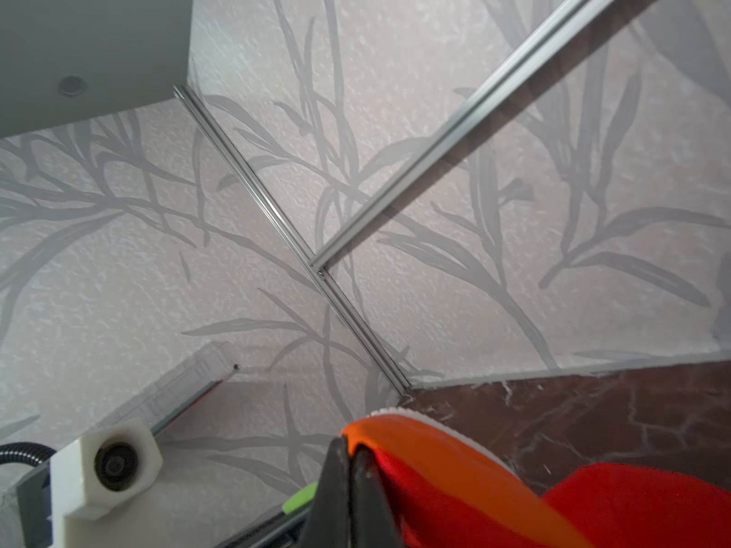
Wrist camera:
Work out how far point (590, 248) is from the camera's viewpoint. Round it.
Maybe 43cm.
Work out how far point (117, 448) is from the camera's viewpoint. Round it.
Maybe 13cm.
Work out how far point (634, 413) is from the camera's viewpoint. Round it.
Maybe 38cm.
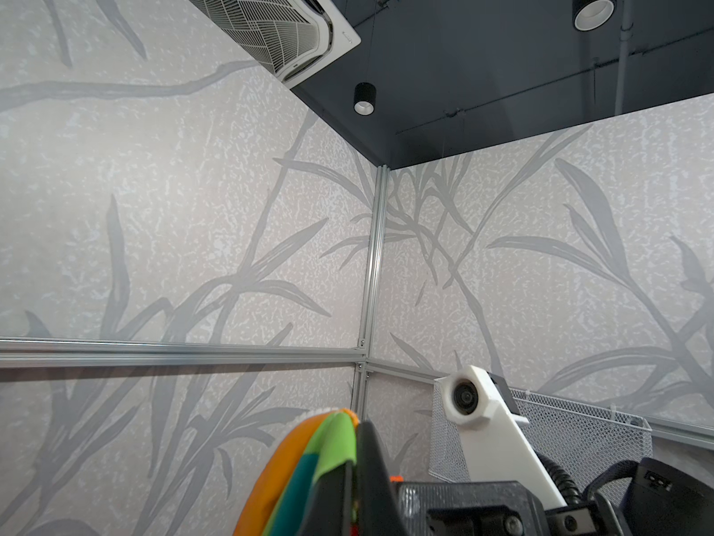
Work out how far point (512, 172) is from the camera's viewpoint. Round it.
Maybe 75cm.
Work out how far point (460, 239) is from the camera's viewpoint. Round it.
Maybe 80cm.
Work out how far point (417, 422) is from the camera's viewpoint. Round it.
Maybe 77cm.
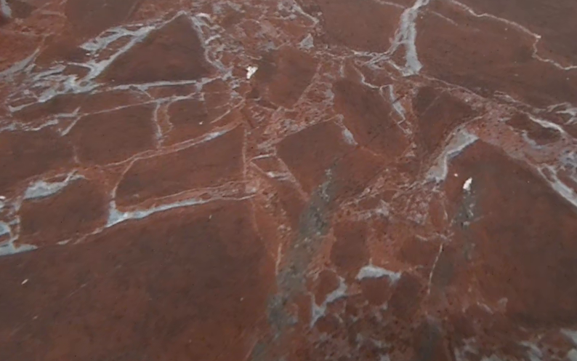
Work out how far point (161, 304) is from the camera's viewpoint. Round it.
Maybe 17cm.
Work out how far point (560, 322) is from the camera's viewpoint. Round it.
Maybe 16cm.
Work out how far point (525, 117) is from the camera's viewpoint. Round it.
Maybe 20cm.
